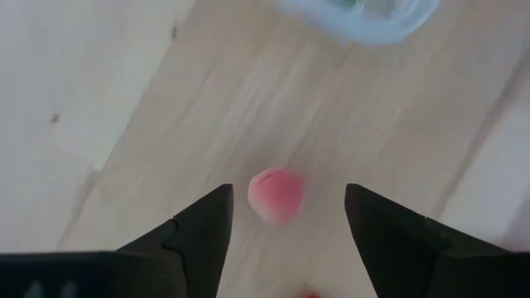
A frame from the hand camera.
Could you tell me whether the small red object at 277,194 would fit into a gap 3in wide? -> Yes
